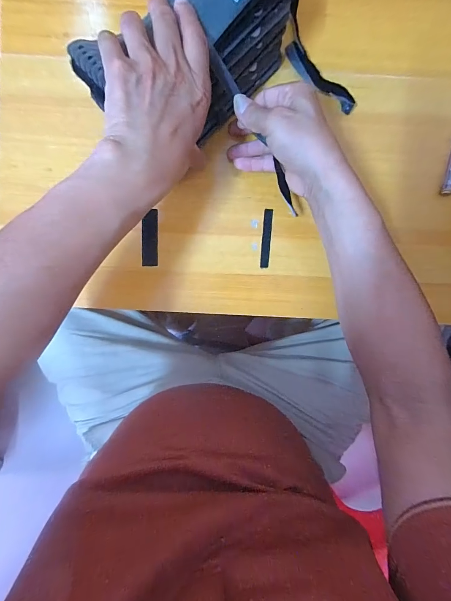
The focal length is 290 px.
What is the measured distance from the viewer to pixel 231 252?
36.0 centimetres

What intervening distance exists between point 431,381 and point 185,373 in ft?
1.05

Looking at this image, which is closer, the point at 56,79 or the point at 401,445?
the point at 401,445

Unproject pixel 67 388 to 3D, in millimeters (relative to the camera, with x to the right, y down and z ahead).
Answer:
(-234, 130, 431)

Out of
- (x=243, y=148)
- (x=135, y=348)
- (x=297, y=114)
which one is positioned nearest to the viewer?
(x=297, y=114)

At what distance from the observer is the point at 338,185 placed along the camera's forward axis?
25.4cm

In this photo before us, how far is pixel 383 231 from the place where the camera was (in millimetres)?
262

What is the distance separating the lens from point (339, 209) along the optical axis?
26.1 centimetres

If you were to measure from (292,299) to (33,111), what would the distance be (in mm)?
393

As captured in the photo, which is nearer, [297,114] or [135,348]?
[297,114]

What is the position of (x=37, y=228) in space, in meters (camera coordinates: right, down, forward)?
(-0.129, -0.049, 0.200)

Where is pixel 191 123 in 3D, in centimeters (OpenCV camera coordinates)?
(-2.9, -15.2, 24.9)

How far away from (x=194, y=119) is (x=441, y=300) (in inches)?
14.26

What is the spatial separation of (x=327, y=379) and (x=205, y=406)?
0.19m

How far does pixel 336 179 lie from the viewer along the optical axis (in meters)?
0.25

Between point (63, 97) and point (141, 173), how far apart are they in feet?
0.81

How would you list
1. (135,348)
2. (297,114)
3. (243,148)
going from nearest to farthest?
1. (297,114)
2. (243,148)
3. (135,348)

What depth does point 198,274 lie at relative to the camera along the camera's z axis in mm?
364

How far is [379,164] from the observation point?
1.154ft

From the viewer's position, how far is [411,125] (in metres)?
0.35

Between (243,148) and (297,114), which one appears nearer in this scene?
(297,114)

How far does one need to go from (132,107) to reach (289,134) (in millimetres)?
132

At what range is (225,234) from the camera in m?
0.36
